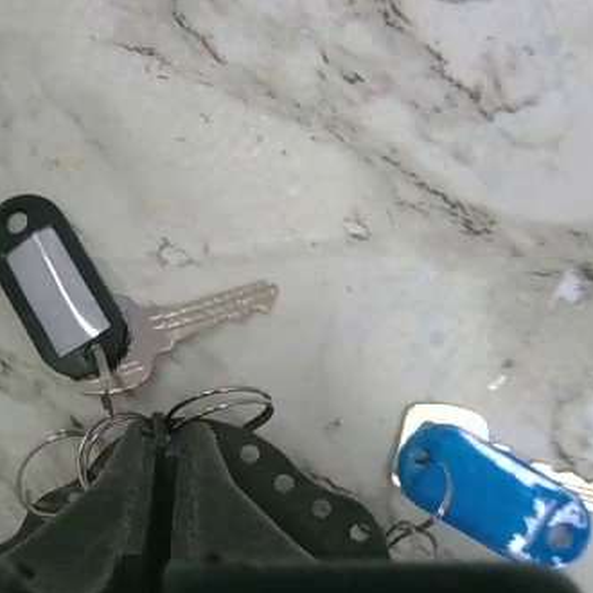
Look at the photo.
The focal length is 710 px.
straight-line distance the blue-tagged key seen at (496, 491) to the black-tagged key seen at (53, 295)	0.117m.
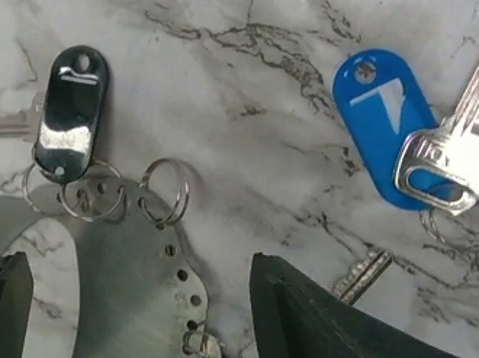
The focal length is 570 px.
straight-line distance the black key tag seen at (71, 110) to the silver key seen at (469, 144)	0.125m.
